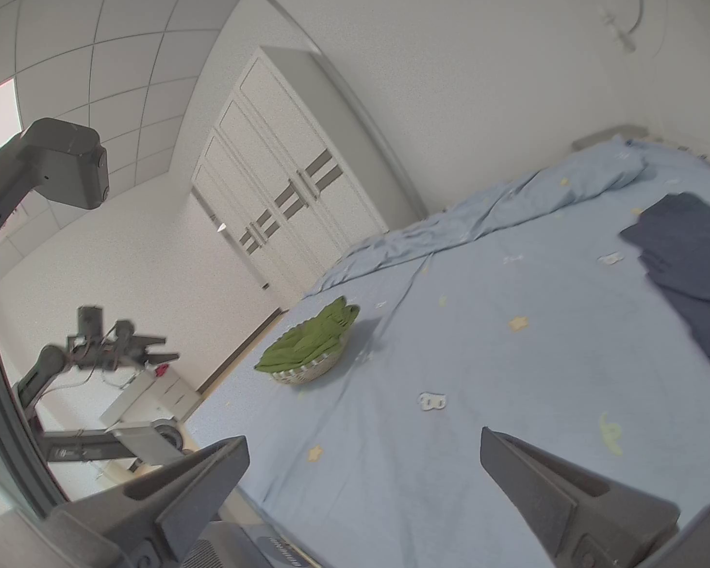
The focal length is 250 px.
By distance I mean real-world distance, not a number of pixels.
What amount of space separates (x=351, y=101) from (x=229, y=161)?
109.2cm

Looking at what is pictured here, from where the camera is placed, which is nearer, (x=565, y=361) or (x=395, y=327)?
(x=565, y=361)

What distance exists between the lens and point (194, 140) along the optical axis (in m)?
2.686

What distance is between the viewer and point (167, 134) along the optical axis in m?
2.563

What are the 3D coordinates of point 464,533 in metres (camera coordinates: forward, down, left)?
(0.162, 0.242, -0.110)

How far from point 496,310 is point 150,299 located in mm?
3706

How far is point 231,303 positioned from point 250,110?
8.593ft

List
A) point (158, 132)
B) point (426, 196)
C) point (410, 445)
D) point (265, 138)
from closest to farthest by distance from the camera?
point (410, 445) < point (265, 138) < point (426, 196) < point (158, 132)

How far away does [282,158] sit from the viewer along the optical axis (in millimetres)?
1669

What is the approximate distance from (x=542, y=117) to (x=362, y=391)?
1797 mm

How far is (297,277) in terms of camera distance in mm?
2363

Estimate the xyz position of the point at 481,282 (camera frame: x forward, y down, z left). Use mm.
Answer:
(553, -9, -295)

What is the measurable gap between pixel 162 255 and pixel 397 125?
3254 millimetres

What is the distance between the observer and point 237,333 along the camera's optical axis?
3358mm

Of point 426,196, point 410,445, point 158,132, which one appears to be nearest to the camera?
point 410,445

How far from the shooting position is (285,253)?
7.370 feet

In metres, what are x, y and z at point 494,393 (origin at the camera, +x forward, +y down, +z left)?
(0.295, 0.146, -0.193)

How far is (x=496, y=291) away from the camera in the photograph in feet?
1.602

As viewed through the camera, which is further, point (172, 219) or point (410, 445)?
point (172, 219)

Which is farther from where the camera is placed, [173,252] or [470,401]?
[173,252]

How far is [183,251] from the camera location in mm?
3132

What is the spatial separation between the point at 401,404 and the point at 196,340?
135.61 inches

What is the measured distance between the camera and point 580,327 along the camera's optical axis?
0.286 meters
